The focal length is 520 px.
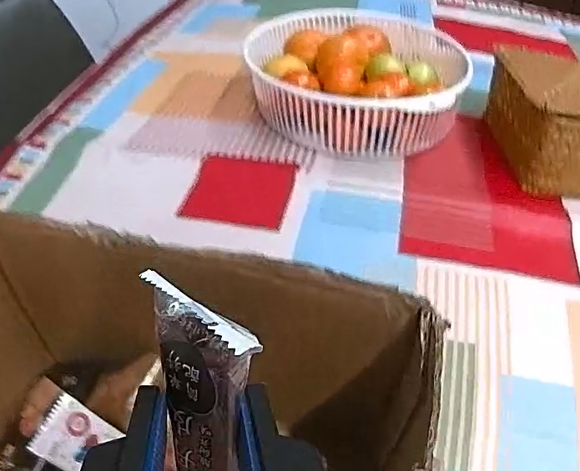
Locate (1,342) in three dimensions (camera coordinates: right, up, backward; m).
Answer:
(-0.171, -0.064, -0.268)

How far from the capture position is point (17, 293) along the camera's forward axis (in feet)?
0.90

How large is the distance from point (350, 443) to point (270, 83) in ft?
1.14

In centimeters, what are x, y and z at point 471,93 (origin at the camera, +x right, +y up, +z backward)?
(24.4, 18.6, -63.7)

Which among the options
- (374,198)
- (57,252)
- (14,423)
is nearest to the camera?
(57,252)

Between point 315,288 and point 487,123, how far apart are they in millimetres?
460

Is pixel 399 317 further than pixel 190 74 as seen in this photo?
No

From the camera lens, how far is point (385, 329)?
0.690ft

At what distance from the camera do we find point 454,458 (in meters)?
0.29

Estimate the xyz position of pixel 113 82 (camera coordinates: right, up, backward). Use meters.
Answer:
(-0.234, 0.212, -0.654)

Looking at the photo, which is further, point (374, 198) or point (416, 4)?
point (416, 4)

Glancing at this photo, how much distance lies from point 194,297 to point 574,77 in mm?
490

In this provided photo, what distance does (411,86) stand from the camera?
1.700ft

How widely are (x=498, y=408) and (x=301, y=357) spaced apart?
0.566ft

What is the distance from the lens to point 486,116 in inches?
22.62

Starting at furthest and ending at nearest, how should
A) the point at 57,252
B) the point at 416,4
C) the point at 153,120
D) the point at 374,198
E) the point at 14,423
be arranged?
the point at 416,4, the point at 153,120, the point at 374,198, the point at 14,423, the point at 57,252

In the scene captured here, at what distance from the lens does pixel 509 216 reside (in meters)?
0.46

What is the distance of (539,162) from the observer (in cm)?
46.5

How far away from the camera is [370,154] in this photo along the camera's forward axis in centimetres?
51.7

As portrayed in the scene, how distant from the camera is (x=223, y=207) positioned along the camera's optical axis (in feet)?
1.52

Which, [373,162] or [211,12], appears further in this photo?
[211,12]

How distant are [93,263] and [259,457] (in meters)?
0.17

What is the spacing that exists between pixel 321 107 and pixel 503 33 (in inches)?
21.94
